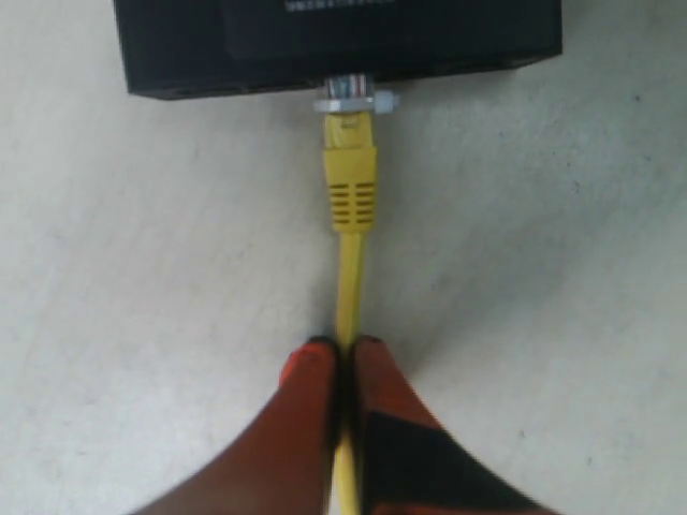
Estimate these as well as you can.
i need the depth for the spot at pixel (139, 83)
A. 1.5 cm
B. 2.8 cm
C. 5.0 cm
D. 9.0 cm
Answer: D
How far away from the viewer does the spot at pixel (31, 472) sit?
A. 12.4 cm
B. 8.0 cm
C. 5.1 cm
D. 19.3 cm
Answer: A
How far off is the spot at pixel (637, 358) from the spot at pixel (229, 296)?
A. 37.3 cm
B. 9.7 cm
C. 19.0 cm
D. 4.9 cm
Answer: B
distance the spot at pixel (632, 236) and the spot at pixel (31, 472)
A. 15.0 cm
B. 21.8 cm
Answer: A
The spot at pixel (637, 358) closer than 10 cm to the lens?
A. No
B. Yes
Answer: A
Kindly provide the distance between the spot at pixel (193, 59) and the spot at pixel (139, 83). [centimetres]
Answer: 1.0 cm
